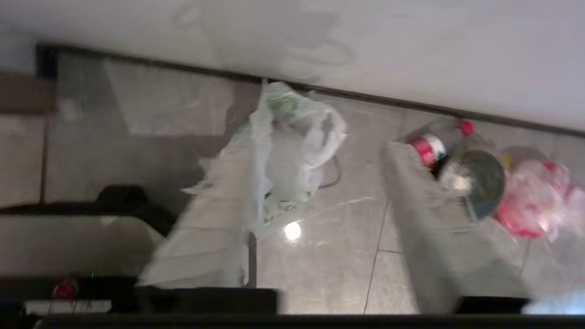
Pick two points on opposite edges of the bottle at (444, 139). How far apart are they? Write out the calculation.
Real span ≈ 5.9 cm
Opposite edges: (437, 129), (452, 149)
Apparent span = √((452 − 437)² + (149 − 129)²) = 25 px
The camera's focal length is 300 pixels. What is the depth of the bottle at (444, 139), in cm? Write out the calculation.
Distance = focal length × real span / apparent span = 300 × 5.9 / 25 = 70.8 cm
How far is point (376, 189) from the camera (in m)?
0.737
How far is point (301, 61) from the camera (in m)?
0.441
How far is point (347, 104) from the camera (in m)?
0.711
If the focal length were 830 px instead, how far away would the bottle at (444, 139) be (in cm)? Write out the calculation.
Distance = focal length × real span / apparent span = 830 × 5.9 / 25 = 195.9 cm
